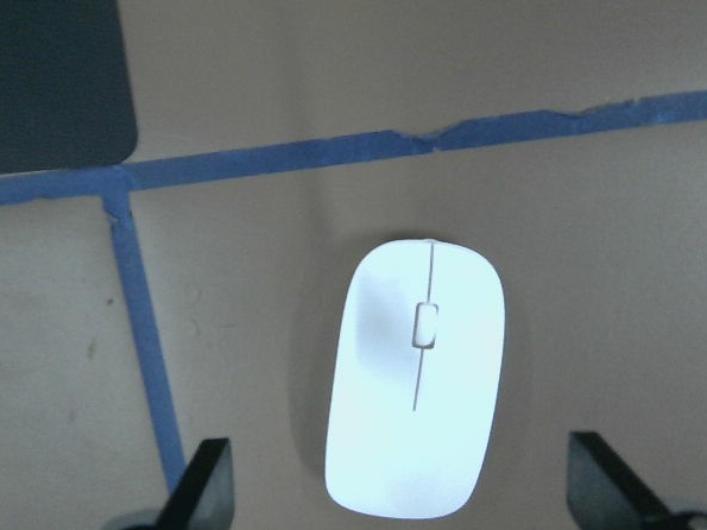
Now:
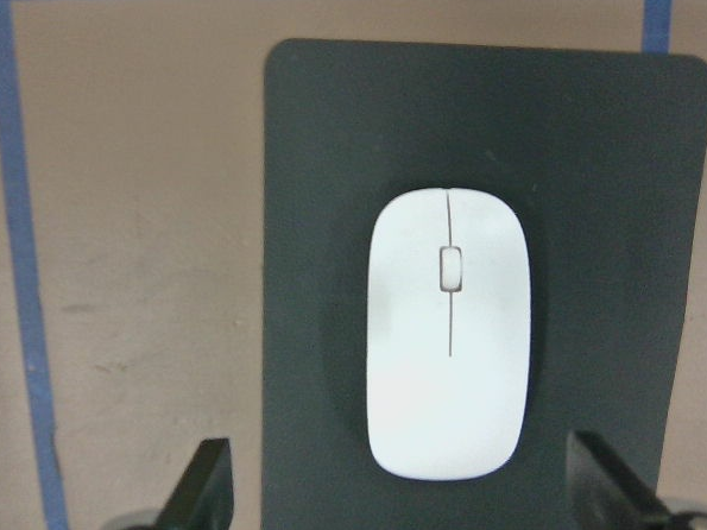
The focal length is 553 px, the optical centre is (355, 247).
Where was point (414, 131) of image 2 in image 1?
out of view
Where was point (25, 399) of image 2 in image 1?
out of view
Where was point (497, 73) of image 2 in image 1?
out of view
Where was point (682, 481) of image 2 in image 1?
[159, 44]
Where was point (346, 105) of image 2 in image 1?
out of view
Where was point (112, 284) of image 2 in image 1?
out of view
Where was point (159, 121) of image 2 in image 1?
out of view
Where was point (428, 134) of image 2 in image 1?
out of view
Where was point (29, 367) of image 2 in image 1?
out of view
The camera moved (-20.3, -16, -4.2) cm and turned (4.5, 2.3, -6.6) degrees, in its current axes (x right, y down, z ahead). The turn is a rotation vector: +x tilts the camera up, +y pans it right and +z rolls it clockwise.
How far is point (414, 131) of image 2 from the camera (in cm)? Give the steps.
In image 1: out of view, so can't triangulate
Estimated depth ~ 20.5 cm
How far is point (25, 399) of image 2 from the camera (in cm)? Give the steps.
In image 1: out of view, so can't triangulate
Estimated depth ~ 22.4 cm
